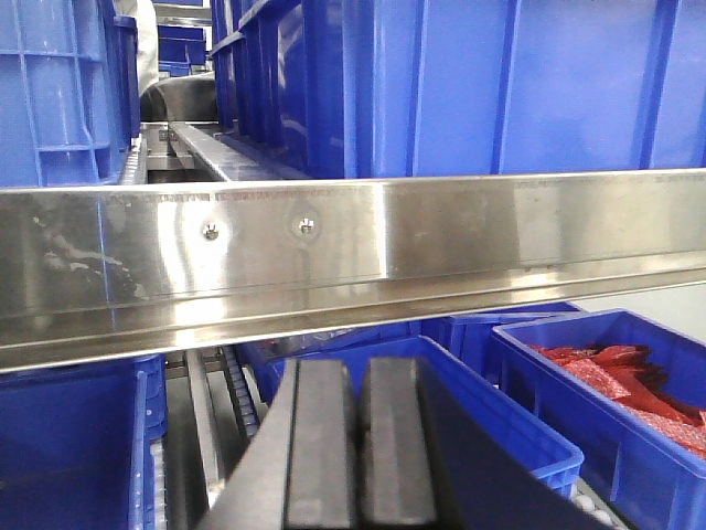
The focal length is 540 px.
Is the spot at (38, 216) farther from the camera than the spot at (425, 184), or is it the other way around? the spot at (425, 184)
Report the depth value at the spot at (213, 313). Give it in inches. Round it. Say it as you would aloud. thirteen inches
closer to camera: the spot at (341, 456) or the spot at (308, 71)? the spot at (341, 456)
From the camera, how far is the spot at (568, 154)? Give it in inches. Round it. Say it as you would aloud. sixteen inches
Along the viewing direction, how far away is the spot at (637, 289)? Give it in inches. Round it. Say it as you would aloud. seventeen inches
